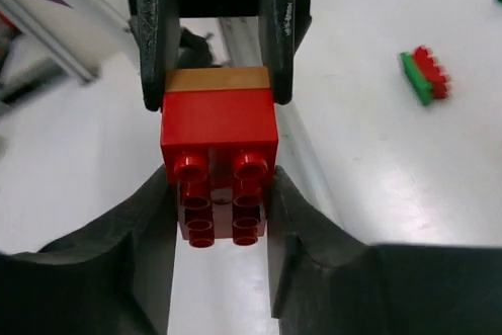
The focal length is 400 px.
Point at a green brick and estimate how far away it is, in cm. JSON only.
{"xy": [423, 88], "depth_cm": 44.0}
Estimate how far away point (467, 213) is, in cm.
37.3
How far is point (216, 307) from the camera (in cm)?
42.4
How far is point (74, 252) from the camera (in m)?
0.067
